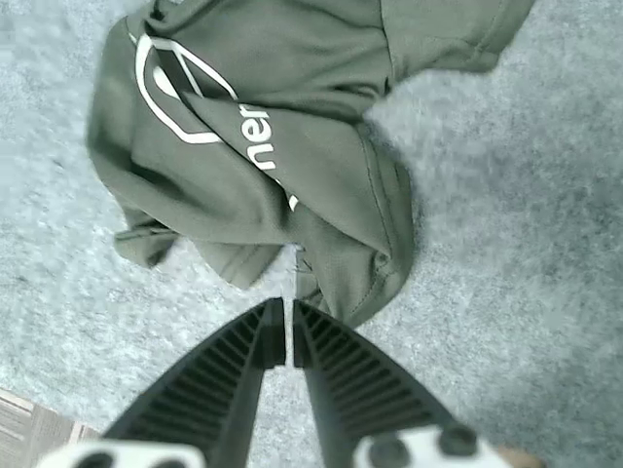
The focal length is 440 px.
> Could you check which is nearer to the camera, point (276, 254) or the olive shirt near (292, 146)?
olive shirt near (292, 146)
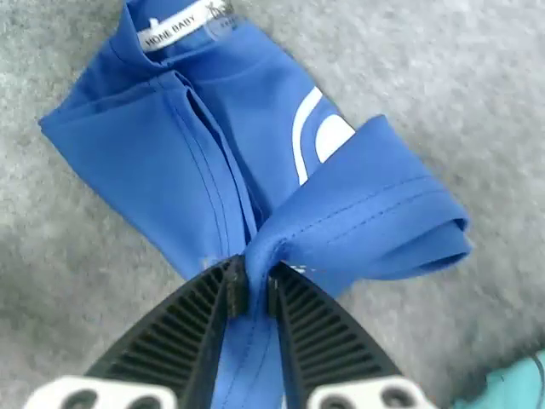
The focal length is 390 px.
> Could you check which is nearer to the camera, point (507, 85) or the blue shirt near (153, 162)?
blue shirt near (153, 162)
